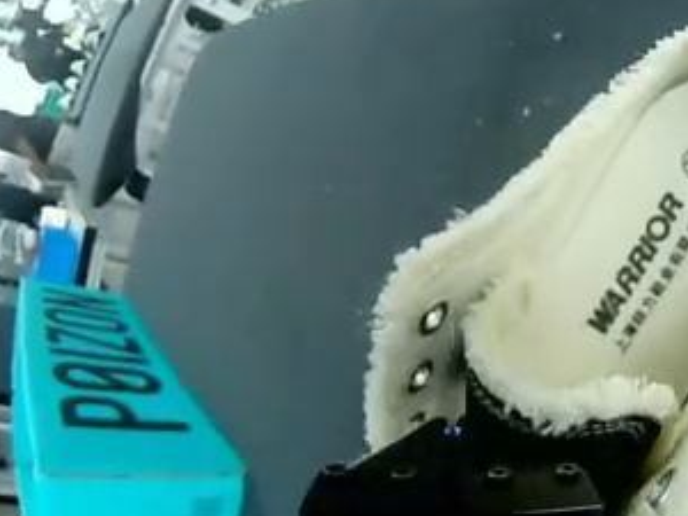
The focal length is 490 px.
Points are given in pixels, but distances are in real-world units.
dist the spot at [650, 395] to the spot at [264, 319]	10.8 inches.
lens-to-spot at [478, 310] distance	4.5 inches.
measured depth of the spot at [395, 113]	10.8 inches.
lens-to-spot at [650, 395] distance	3.5 inches.
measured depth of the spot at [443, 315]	4.5 inches.
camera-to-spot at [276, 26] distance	17.4 inches.
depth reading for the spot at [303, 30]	15.4 inches.
